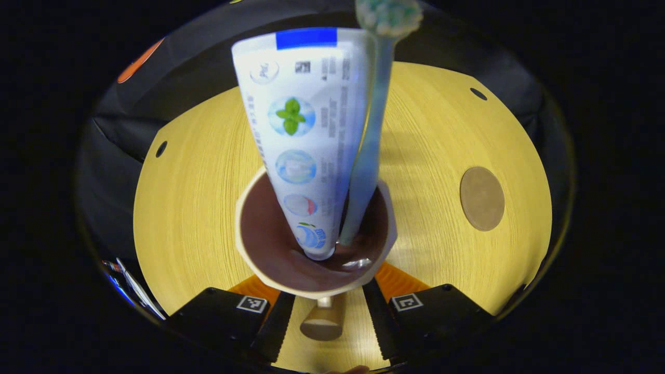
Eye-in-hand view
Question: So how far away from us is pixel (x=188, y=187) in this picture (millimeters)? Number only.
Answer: 209

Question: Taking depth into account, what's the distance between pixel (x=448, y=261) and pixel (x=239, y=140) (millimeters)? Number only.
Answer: 347

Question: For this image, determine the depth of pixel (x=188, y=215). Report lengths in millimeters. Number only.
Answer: 191

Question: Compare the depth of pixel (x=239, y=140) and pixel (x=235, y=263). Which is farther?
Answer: pixel (x=239, y=140)

